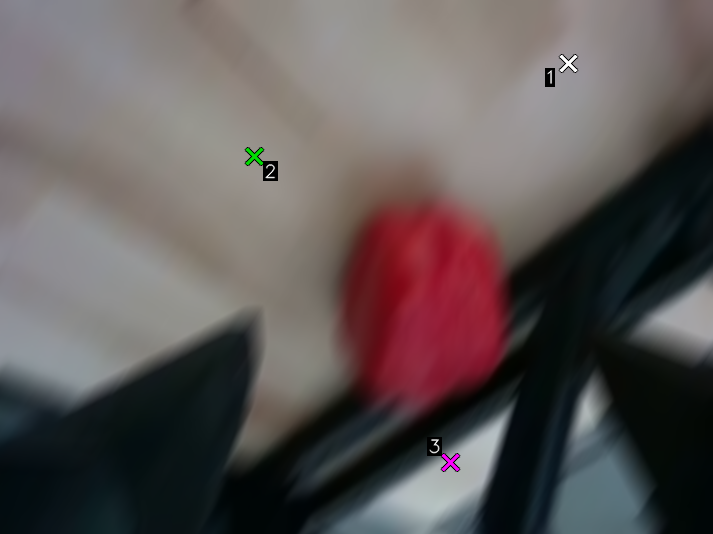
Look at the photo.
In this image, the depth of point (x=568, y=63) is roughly 186 millimeters.
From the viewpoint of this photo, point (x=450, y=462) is 331 millimeters away.
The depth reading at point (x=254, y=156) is 191 millimeters.
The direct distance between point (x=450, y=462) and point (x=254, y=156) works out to 250 millimeters.
